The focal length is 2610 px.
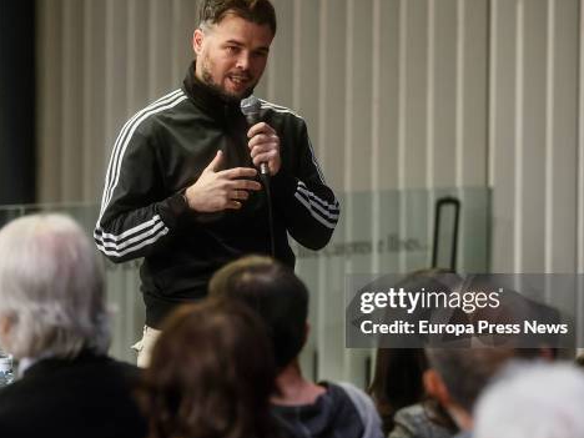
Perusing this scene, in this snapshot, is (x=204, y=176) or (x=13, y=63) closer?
(x=204, y=176)

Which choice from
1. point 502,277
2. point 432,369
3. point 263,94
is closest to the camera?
point 432,369

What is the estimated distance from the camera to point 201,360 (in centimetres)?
387

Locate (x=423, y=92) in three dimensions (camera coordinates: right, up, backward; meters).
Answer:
(0.59, 0.56, -11.68)

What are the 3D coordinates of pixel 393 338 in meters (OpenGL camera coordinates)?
(0.22, -0.26, -5.73)

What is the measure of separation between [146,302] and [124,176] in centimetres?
37

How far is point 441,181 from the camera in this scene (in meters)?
11.7

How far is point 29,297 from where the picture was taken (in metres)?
4.44

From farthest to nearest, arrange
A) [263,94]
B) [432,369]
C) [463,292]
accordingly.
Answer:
1. [263,94]
2. [463,292]
3. [432,369]

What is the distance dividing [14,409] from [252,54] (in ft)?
7.61

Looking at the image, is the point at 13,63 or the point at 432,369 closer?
the point at 432,369

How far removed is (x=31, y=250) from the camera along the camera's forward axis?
4441 millimetres

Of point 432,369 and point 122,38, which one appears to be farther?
point 122,38

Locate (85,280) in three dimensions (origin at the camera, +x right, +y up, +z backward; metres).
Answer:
(-0.36, -0.11, -4.51)

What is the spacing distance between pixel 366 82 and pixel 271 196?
5592 mm

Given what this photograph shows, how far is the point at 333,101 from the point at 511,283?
253 centimetres

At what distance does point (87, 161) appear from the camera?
44.1 ft

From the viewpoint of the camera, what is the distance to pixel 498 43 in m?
11.3

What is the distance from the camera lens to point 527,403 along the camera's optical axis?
315 cm

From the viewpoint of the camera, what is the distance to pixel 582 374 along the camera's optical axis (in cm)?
325

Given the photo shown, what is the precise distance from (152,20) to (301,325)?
826 centimetres

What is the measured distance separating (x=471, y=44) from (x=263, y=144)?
5.45m

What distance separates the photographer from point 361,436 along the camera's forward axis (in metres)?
4.77
